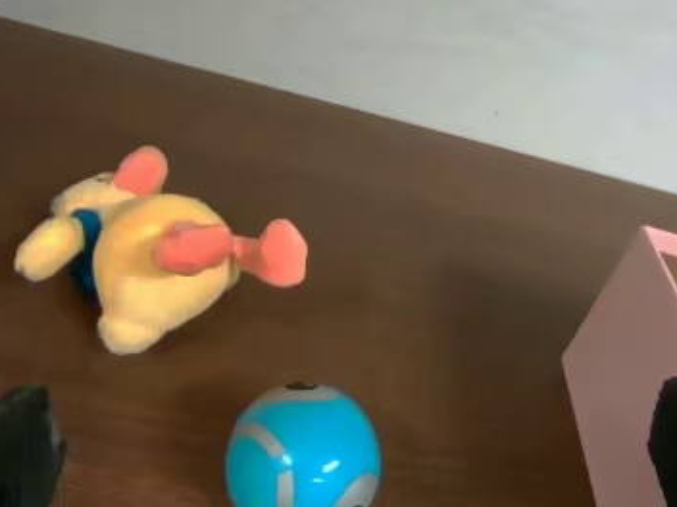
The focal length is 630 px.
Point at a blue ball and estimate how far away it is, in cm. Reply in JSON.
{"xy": [302, 448], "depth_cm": 21.6}
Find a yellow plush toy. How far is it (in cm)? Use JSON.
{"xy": [156, 256], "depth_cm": 25.5}
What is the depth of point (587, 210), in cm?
55.9
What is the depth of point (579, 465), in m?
0.31
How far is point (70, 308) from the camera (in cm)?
31.3
